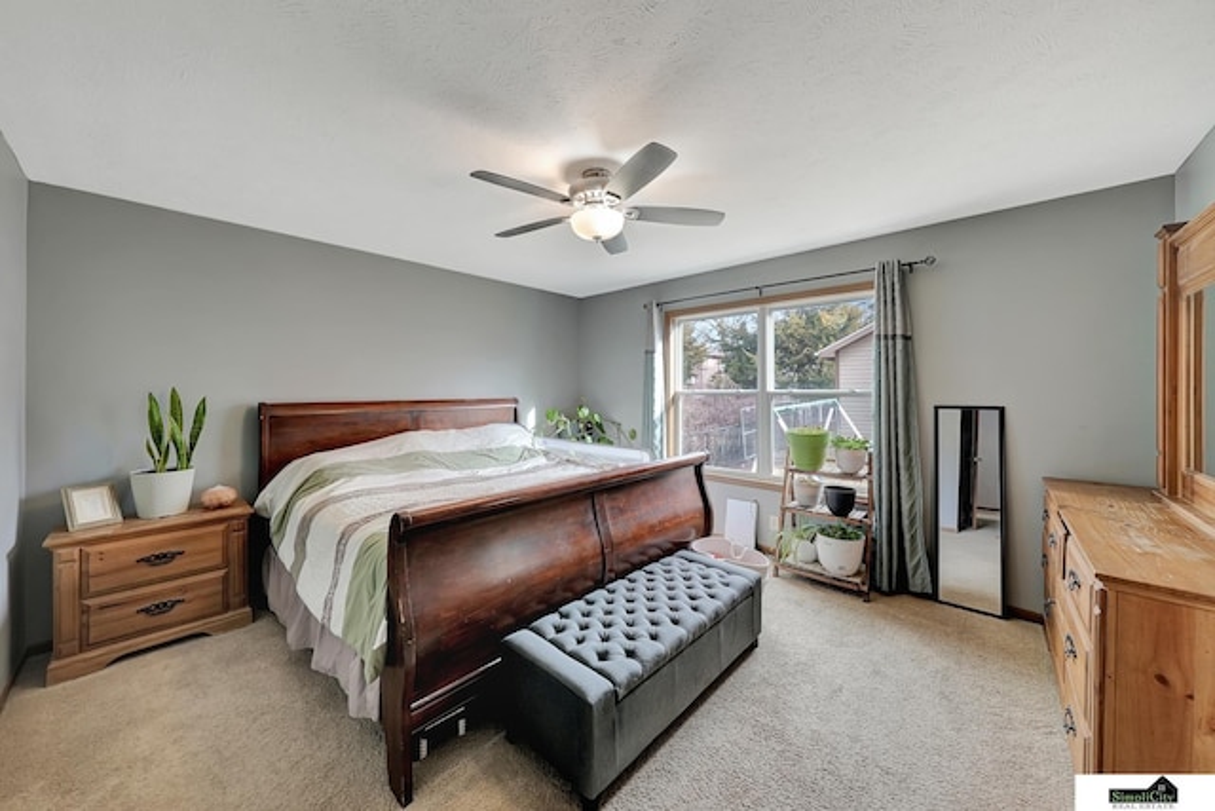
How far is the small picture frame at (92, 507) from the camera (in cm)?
239.5
